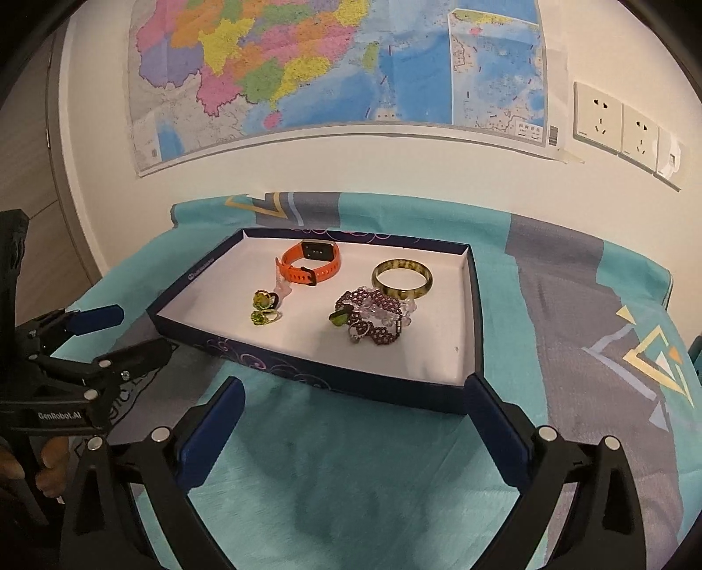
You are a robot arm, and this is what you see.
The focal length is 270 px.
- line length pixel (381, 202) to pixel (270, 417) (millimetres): 322
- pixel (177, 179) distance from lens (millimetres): 488
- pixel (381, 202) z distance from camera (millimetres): 373
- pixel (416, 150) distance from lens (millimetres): 324
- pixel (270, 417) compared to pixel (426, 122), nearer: pixel (270, 417)
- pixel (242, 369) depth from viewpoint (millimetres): 198
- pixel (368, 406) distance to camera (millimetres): 169
